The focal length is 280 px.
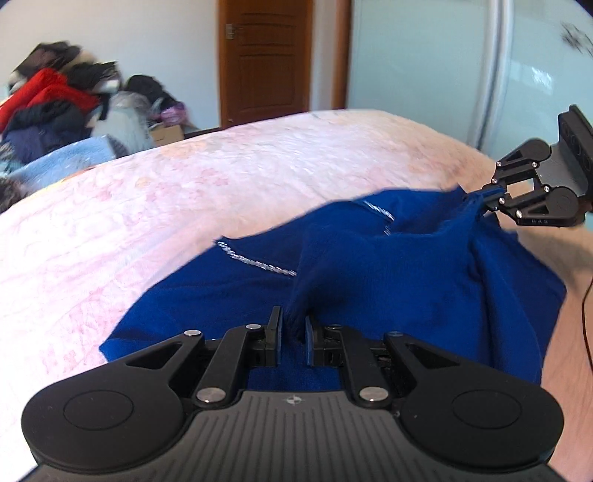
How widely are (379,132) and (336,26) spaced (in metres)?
1.04

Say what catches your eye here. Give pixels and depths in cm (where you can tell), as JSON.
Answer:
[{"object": "thin cable", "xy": [583, 315]}, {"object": "dark blue knit sweater", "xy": [389, 278]}, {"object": "brown door", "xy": [265, 63], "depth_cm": 199.7}, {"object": "pink bedspread", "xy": [185, 192], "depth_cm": 35.9}]

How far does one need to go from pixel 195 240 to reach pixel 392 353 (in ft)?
0.80

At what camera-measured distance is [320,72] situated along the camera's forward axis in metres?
2.23

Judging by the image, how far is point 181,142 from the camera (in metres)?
0.52

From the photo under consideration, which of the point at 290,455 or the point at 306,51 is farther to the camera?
the point at 306,51

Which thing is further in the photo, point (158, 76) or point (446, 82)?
point (158, 76)

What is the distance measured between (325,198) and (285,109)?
2.36 meters

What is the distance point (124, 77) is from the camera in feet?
4.86

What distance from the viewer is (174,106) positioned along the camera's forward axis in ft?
5.35

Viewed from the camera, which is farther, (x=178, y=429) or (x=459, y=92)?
(x=459, y=92)

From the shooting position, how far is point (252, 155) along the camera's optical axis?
0.46 m

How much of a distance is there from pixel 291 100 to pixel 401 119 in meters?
1.94

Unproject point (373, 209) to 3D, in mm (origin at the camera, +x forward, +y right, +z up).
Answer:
(331, 100, 47)

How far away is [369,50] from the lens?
1.09 m

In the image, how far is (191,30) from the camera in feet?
5.05

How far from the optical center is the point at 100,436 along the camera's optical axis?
0.04 meters

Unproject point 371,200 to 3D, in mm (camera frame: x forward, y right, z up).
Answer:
(348, 102, 61)
